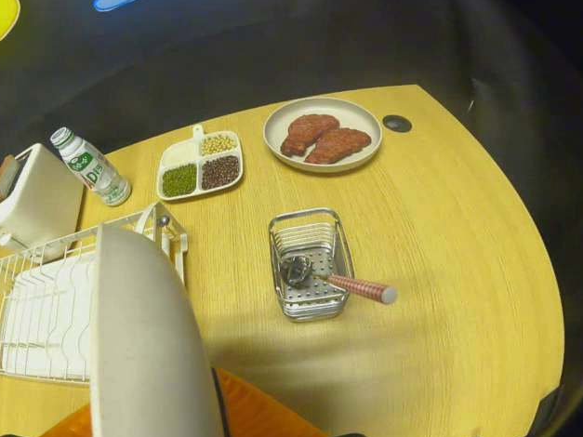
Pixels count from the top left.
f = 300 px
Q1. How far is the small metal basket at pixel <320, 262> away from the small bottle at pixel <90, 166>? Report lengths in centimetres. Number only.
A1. 39.5

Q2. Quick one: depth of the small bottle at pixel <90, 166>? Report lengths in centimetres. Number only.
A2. 41.5

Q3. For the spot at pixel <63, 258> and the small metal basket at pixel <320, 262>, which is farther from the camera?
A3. spot at pixel <63, 258>

